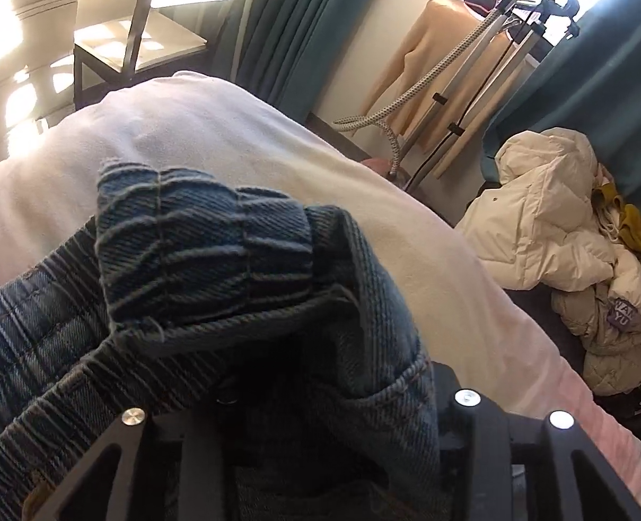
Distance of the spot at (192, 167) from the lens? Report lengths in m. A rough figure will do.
About 0.22 m.

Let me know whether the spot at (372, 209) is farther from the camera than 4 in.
Yes.

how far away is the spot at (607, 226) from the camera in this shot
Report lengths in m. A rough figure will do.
About 0.67 m.

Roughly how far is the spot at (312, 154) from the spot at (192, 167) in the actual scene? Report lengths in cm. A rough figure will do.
About 10 cm.

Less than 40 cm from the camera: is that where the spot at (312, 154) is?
Yes.

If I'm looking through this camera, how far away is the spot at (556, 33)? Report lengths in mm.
About 657 mm.

